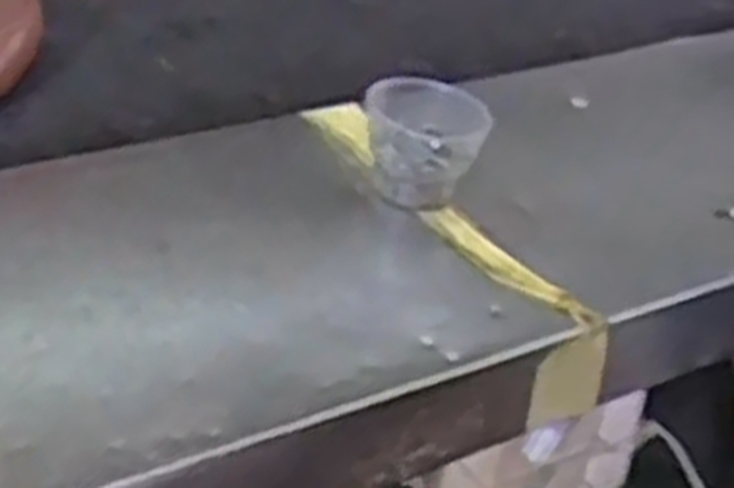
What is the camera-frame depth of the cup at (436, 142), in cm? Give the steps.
Opposite edges: (427, 77), (427, 209)
Actual size parallel to the image plane ≈ 7.0 cm
Size in the image = 209 - 77 = 132 px
Focal length ≈ 1290 px
Distance from the camera = focal length × actual size / size in the image = 1290 × 7.0 / 132 = 68.4 cm
